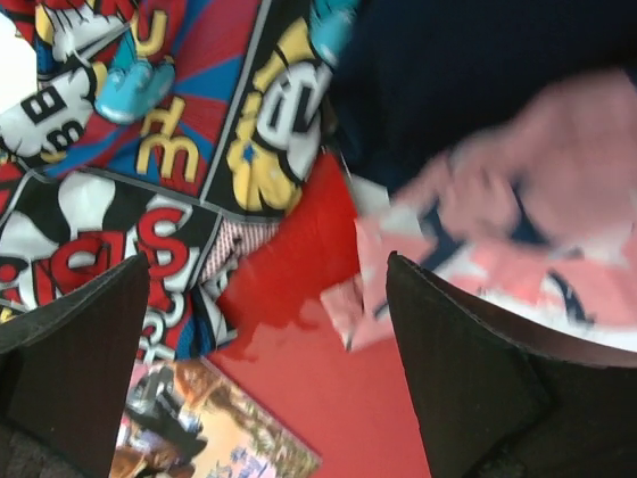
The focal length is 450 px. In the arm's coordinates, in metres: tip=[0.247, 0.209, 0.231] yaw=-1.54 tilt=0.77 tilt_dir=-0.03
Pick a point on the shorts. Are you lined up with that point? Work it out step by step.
Shorts: at (139, 137)
Spot straight below the gripper: (256, 214)
Gap right in the picture: about -0.078 m
Gap up in the picture: about 0.053 m
Picture right, in the arm's axes = (cos(yaw), sin(yaw)) = (cos(-1.54), sin(-1.54)) = (0.031, -1.000)
Picture up, in the arm's axes = (-sin(yaw), cos(yaw)) = (1.000, 0.031)
Move = gap right * picture right + gap up * picture up = -0.078 * (0.031, -1.000) + 0.053 * (1.000, 0.031) = (0.051, 0.080) m
Target = tip + move = (0.247, 0.209) + (0.051, 0.080) = (0.298, 0.289) m
Length of the move = sqrt(0.051^2 + 0.080^2) = 0.095 m
Lined up (within 0.02 m)? 0.095 >= 0.02, so no
